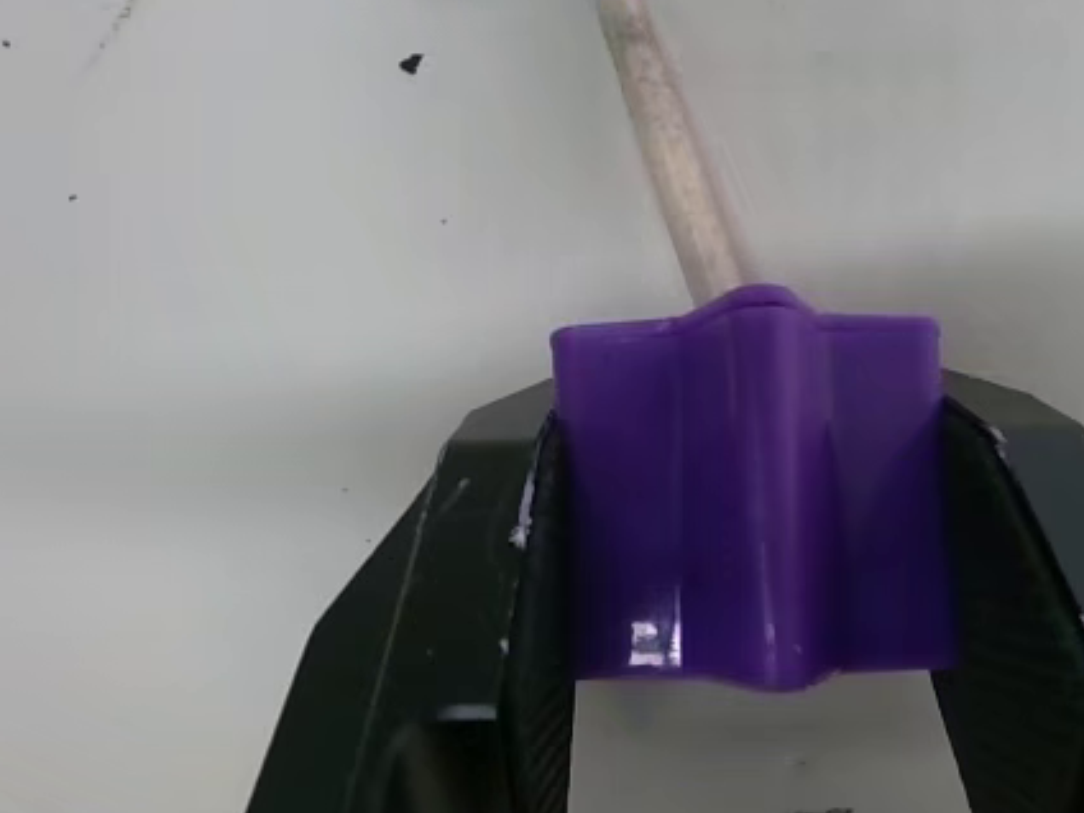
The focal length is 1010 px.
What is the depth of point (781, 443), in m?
0.08
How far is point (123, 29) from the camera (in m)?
0.11
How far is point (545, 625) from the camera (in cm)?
7.1
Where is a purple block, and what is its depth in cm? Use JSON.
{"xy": [752, 433], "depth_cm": 7.7}
